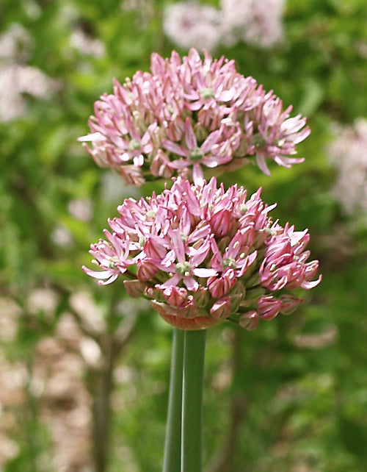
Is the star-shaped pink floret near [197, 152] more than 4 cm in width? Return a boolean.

false

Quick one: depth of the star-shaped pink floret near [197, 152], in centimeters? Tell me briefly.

The z-distance from the camera to the star-shaped pink floret near [197, 152] is 31.8 cm.

